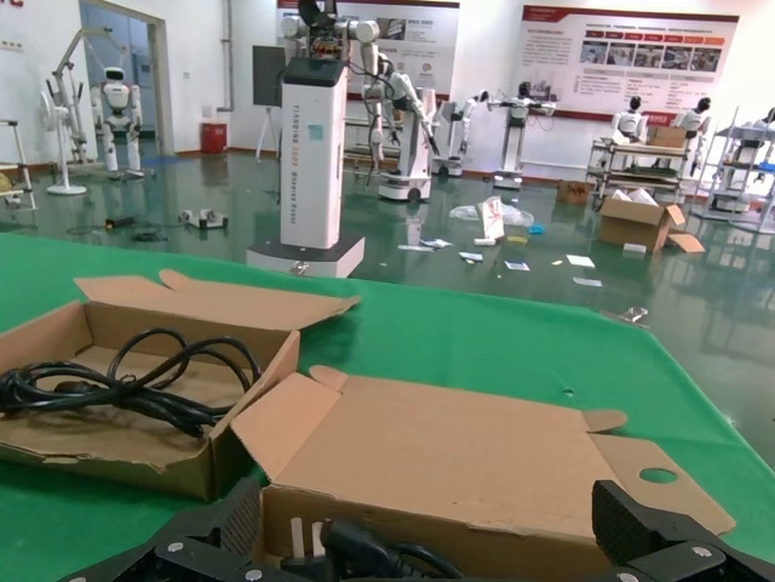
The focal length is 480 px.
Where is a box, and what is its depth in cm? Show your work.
Location: (477, 478)
Endpoints: (253, 456), (718, 505)
Size in the image = √((718 − 253)² + (505 − 456)²) = 468 px
Physical size ≈ 30.7 cm
Depth = focal length × physical size / size in the image = 480 × 30.7 / 468 = 31.5 cm
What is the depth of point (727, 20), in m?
5.70
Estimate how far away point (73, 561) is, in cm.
28.5
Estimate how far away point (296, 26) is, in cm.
242.5
